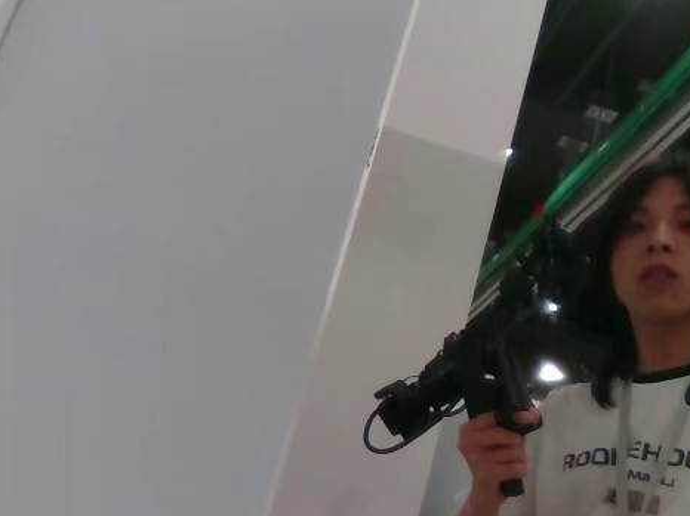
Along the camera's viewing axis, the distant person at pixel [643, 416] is 1061 mm out.
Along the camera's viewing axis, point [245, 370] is 804 mm out.
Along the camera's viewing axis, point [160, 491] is 761 mm out.
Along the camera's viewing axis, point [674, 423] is 1031 mm out.
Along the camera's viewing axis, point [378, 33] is 931 mm out.
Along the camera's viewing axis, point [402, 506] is 1756 mm out.
